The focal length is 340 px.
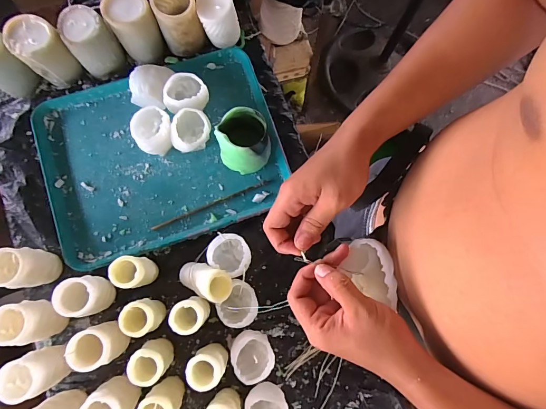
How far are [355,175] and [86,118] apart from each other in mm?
577

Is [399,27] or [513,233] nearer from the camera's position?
[513,233]

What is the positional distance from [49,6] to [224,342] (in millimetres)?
1322

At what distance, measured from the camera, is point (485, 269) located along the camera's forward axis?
0.26 m

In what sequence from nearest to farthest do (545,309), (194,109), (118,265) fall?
(545,309)
(118,265)
(194,109)

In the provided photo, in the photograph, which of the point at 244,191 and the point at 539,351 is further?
the point at 244,191

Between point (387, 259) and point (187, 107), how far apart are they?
441 mm

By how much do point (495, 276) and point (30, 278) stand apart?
0.63m

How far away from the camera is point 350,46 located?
1395mm

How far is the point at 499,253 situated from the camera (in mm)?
248

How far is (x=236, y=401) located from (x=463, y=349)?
38.2 cm

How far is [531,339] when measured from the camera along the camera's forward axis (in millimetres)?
237

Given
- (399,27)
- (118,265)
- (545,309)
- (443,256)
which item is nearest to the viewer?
(545,309)

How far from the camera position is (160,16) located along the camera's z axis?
592 mm

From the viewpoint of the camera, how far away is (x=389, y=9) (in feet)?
4.70

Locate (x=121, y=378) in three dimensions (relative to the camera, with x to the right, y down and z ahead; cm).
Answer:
(-24.8, 28.5, 55.1)

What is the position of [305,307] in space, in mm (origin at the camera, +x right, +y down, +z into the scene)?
(31, 99, 323)

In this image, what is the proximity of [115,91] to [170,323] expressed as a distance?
46.3cm

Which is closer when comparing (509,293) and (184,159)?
(509,293)

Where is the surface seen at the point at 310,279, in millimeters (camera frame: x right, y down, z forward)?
(37, 74, 334)

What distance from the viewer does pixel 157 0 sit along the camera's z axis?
63.2 centimetres

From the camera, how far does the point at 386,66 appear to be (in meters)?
1.35

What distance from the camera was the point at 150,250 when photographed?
61.9 cm
